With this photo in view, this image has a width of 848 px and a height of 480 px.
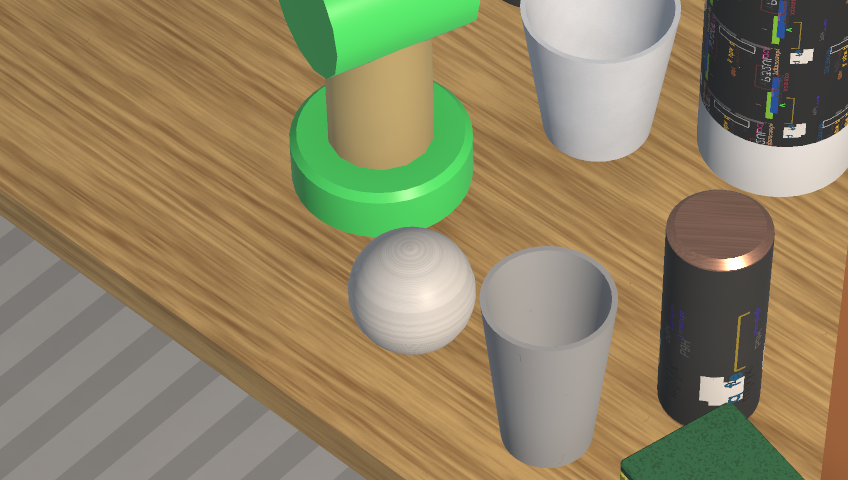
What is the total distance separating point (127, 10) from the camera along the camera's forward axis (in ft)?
6.34

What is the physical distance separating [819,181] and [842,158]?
18mm

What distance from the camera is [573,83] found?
179.0 centimetres

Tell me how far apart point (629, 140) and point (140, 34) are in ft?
0.96

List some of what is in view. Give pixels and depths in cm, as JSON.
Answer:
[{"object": "can", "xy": [714, 304], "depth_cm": 164.0}, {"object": "cup", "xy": [599, 91], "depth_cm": 179.2}]

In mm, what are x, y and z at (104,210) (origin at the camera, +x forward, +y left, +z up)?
(1829, 174, 16)

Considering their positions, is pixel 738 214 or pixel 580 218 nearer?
pixel 738 214

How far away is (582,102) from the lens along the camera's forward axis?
1.80 metres

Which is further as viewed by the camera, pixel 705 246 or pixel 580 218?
pixel 580 218

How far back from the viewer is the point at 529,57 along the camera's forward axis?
1820 millimetres

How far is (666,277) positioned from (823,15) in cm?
17.4

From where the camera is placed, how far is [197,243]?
1812mm

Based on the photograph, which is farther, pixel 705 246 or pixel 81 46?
pixel 81 46

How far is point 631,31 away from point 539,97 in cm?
6.6

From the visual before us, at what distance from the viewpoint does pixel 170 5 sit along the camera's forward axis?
1934 millimetres

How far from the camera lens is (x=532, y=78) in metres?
1.89

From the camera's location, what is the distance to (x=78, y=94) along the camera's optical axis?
6.194 feet

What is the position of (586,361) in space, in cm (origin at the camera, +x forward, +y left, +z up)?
(163.8, -7.9, -5.9)
